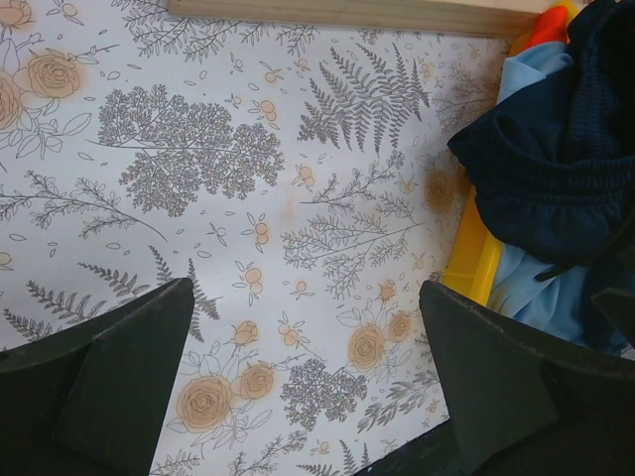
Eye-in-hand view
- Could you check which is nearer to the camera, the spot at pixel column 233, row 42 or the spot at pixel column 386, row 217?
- The spot at pixel column 233, row 42.
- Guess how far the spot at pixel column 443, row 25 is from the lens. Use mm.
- About 376 mm.
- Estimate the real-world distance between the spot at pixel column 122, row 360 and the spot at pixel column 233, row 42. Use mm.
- About 268 mm.
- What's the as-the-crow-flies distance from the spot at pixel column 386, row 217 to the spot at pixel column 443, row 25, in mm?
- About 198 mm.
